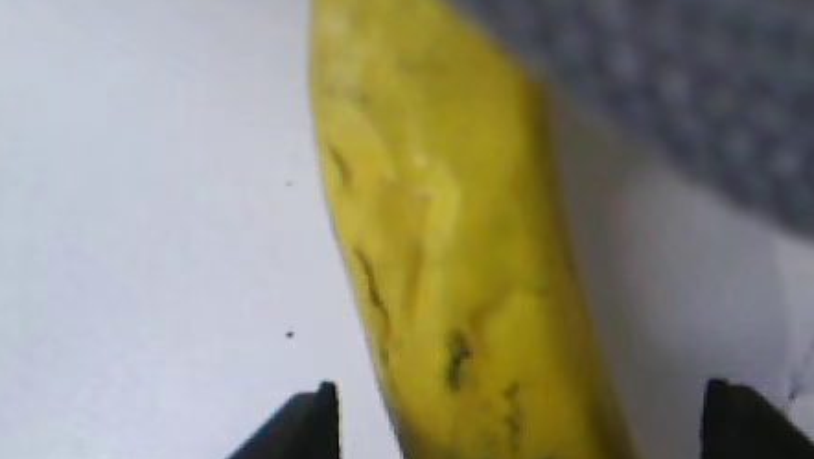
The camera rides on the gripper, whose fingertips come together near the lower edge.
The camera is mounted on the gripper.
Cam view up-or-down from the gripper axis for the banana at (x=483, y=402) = up
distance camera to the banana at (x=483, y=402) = 0.111 meters
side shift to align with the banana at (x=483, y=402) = left 0.004 meters
